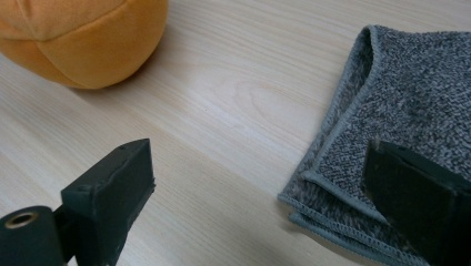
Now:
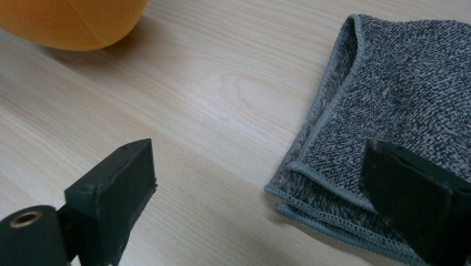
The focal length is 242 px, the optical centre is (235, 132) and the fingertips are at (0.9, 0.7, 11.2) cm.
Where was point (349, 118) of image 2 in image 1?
[363, 129]
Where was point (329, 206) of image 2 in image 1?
[342, 217]
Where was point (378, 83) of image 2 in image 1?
[393, 94]
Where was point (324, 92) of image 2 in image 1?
[339, 102]
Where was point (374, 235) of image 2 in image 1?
[389, 248]
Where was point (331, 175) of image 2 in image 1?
[345, 186]
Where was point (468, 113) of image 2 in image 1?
out of view
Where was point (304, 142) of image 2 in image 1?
[318, 152]
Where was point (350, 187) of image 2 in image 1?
[364, 199]
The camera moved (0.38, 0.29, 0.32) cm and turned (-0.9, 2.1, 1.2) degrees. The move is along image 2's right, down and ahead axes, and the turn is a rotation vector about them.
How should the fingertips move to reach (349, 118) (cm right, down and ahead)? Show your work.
Same point in image 1: (363, 129)
Lens distortion: small
With the camera's turn undone = (363, 129) rotated by (0.9, -2.1, -1.2) degrees = (352, 123)
Disparity in y = 123 - 118 = 5 px, too small to triangulate
Depth by eye ~ 15.9 cm
Right of the camera = (x - centre x) * depth / focal length = (349 - 235) * 15.9 / 242 = 7.5 cm
Down from the camera = (y - centre y) * depth / focal length = (118 - 132) * 15.9 / 242 = -0.9 cm
Offset = (right, down, depth) - fingertips = (7.5, -0.9, 15.9) - (0.9, 0.7, 11.2) = (6.6, -1.6, 4.7) cm
If I closed now, would that point be between the fingertips? no
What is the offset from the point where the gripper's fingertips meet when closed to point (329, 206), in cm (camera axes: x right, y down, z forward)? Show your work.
Same point in image 1: (342, 217)
Lens distortion: small
With the camera's turn undone = (342, 217) rotated by (0.9, -2.1, -1.2) degrees = (333, 209)
Disparity in x = 333 - 329 = 4 px, too small to triangulate
Depth by eye ~ 13.8 cm
Right of the camera = (x - centre x) * depth / focal length = (329 - 235) * 13.8 / 242 = 5.4 cm
Down from the camera = (y - centre y) * depth / focal length = (206 - 132) * 13.8 / 242 = 4.2 cm
Offset = (right, down, depth) - fingertips = (5.4, 4.2, 13.8) - (0.9, 0.7, 11.2) = (4.5, 3.5, 2.6) cm
If I closed now, would that point be between the fingertips? no
